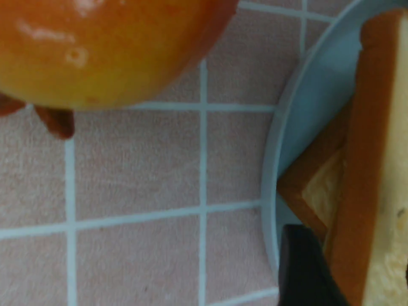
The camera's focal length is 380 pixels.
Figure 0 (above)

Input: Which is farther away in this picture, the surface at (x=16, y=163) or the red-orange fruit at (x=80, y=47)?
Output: surface at (x=16, y=163)
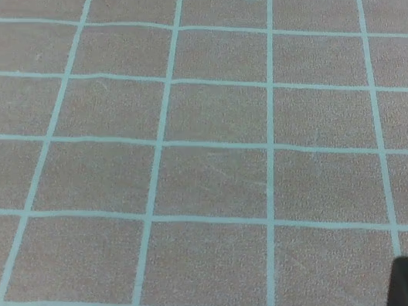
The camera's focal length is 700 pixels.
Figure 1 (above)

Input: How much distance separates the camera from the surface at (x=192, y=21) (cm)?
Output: 36.1
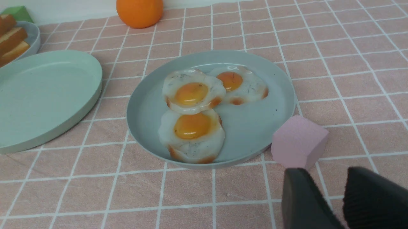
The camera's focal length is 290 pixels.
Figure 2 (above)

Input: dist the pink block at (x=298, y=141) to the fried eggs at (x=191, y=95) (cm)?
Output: 13.3
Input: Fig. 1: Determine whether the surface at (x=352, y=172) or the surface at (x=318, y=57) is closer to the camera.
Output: surface at (x=352, y=172)
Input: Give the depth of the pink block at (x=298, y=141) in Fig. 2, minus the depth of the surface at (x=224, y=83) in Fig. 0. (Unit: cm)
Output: 9.5
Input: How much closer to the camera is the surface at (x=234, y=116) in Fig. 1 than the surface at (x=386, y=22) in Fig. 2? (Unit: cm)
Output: 10.5
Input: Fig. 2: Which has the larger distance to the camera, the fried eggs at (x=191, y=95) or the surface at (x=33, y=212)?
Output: fried eggs at (x=191, y=95)
